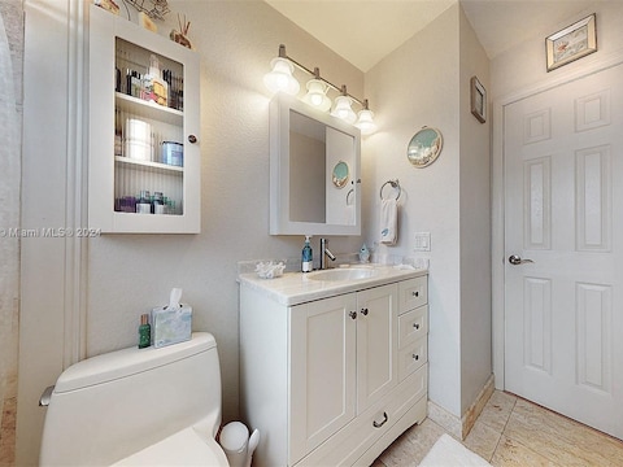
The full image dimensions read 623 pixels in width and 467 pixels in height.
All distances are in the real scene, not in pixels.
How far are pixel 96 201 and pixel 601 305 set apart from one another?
7.89ft

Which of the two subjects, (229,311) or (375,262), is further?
(375,262)

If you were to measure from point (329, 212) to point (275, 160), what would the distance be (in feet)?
1.48

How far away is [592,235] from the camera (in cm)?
117

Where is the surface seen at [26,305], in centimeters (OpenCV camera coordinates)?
(-87, 23, 96)

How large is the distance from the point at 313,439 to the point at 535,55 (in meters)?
2.44

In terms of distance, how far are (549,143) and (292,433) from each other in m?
2.04

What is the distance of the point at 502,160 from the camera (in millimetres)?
1528

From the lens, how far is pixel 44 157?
976 mm

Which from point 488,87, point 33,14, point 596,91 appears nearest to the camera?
point 33,14

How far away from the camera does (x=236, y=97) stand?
4.42 ft

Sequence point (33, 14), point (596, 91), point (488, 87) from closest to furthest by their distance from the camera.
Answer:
point (33, 14) < point (596, 91) < point (488, 87)

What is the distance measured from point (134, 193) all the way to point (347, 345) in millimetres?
1027

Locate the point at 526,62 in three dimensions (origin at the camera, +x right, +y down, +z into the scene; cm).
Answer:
(143, -113, 143)

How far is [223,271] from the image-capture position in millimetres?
1293

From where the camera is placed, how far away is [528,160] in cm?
141

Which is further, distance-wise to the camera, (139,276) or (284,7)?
(284,7)

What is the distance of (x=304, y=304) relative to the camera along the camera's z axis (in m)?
0.91

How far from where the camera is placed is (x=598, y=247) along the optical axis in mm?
1144

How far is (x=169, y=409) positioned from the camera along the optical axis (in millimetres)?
972

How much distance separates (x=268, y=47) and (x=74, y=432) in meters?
1.78

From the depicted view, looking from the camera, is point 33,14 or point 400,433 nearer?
point 33,14

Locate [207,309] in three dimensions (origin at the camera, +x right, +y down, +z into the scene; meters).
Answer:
(-0.45, 0.35, 1.25)
